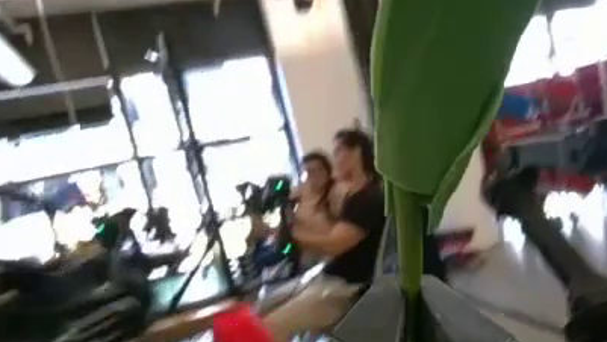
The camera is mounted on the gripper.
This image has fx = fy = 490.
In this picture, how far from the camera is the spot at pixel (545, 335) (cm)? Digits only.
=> 271.3
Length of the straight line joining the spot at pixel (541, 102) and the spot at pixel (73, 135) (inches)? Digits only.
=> 148.4
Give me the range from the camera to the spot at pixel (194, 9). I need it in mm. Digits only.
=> 4175
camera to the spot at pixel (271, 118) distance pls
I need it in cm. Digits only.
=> 404.2
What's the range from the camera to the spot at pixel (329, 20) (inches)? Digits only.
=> 158.1
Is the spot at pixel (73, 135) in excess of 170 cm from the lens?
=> yes
